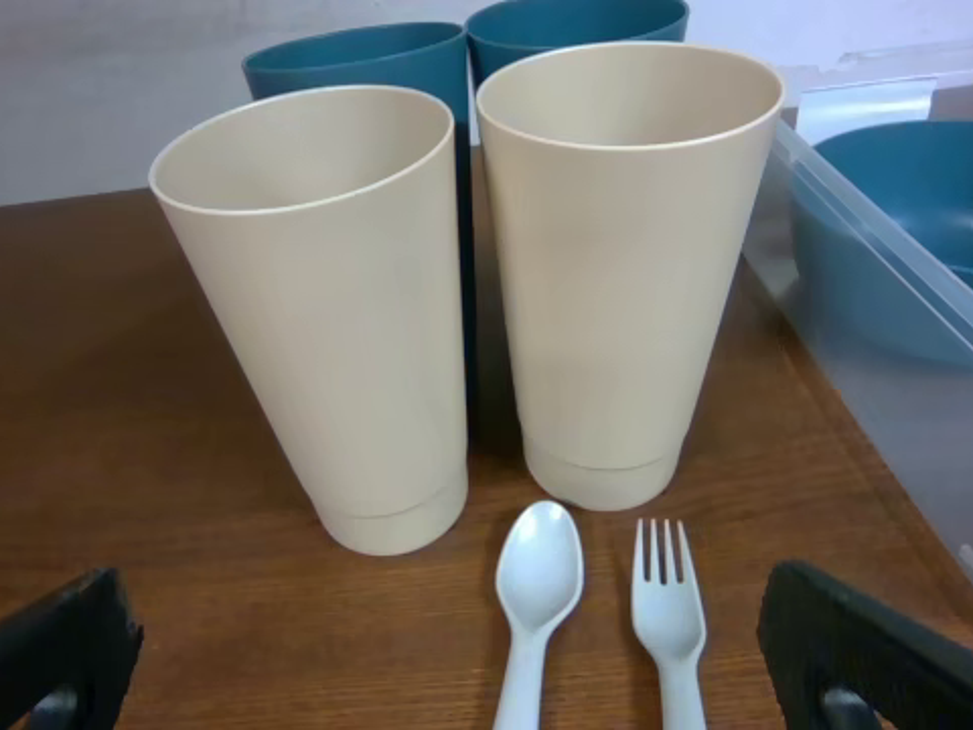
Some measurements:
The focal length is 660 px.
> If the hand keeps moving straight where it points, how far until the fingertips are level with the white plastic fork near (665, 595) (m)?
Still 0.113 meters.
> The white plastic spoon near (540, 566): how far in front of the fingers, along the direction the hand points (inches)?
Still 4.9 inches.
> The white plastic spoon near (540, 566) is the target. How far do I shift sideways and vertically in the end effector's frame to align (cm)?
Move the gripper 3.4 centimeters to the right and 11.1 centimeters down.
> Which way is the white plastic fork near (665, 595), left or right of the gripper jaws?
Right, that's it.
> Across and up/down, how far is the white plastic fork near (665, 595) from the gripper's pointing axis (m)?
Aligning the claw with the white plastic fork near (665, 595) in gripper coordinates takes 0.080 meters to the right and 0.113 meters down.
